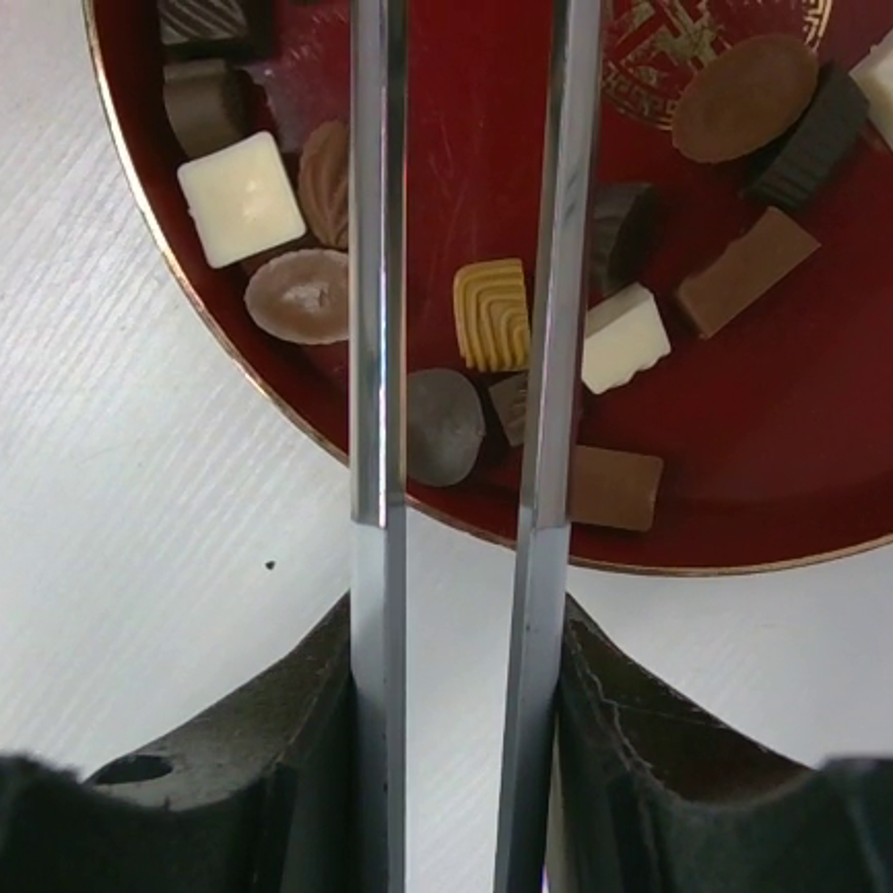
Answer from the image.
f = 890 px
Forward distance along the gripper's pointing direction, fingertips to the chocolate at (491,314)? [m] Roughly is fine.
~0.10m.
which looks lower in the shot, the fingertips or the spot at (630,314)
The fingertips.
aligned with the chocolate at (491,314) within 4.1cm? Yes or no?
Yes.
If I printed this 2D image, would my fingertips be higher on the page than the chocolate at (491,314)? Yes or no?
No.
